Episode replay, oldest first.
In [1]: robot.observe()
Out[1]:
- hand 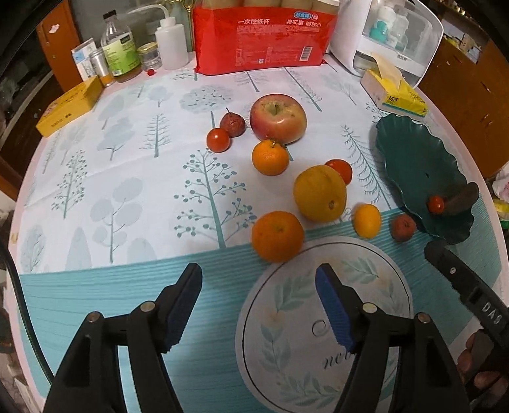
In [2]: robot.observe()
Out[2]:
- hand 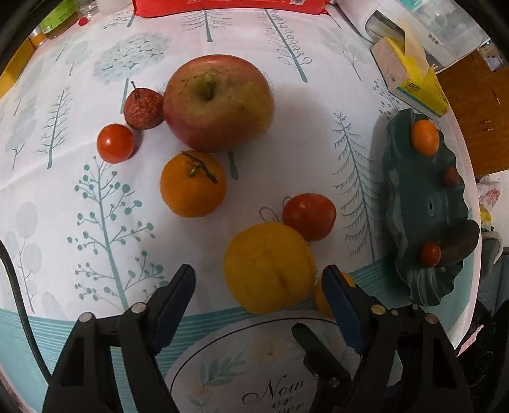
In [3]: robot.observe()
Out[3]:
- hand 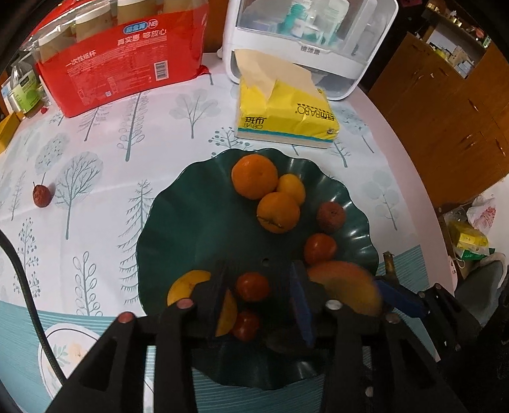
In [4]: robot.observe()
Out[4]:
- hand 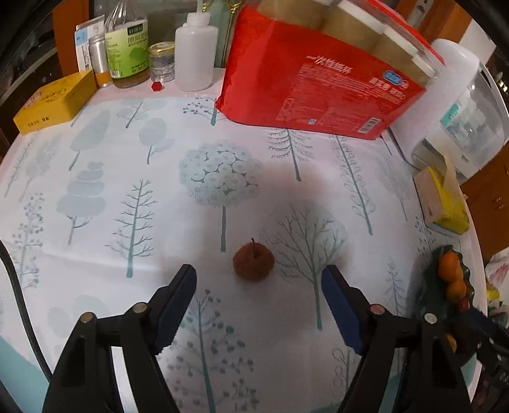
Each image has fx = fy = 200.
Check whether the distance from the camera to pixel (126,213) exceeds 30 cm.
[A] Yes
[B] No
[B]

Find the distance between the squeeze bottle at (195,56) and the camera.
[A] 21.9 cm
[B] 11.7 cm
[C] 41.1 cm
[A]

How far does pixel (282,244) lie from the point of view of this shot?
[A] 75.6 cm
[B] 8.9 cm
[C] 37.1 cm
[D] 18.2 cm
[D]

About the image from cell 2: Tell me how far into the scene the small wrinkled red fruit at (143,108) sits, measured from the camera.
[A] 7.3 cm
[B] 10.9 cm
[B]

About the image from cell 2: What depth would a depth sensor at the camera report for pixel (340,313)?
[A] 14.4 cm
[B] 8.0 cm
[B]

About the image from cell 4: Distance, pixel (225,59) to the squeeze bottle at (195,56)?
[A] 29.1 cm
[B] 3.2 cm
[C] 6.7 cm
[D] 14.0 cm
[D]

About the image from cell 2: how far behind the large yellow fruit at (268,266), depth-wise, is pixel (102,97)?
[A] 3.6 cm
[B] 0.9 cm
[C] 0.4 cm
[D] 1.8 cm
[A]

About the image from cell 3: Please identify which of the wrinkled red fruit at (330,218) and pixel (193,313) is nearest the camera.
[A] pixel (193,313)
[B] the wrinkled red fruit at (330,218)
[A]

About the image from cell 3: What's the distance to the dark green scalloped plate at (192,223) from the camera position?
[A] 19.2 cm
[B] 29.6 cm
[A]

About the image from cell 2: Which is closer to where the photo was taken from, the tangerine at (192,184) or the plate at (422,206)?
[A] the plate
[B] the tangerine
[B]

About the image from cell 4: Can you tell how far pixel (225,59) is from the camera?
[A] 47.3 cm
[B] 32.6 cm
[B]

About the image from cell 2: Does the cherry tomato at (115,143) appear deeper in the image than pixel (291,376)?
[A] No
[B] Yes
[A]

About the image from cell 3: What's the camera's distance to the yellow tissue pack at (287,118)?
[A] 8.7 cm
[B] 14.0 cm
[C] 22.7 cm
[C]

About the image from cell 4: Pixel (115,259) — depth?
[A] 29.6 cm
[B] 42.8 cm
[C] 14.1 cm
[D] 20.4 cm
[C]

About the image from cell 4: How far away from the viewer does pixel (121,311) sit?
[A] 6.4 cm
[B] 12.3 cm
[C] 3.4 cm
[B]

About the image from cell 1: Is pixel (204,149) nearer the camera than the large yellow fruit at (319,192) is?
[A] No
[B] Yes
[A]

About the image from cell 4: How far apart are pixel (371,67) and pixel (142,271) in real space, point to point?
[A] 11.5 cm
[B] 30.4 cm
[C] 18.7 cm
[B]

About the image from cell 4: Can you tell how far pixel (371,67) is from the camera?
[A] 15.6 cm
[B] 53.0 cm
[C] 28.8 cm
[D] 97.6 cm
[A]

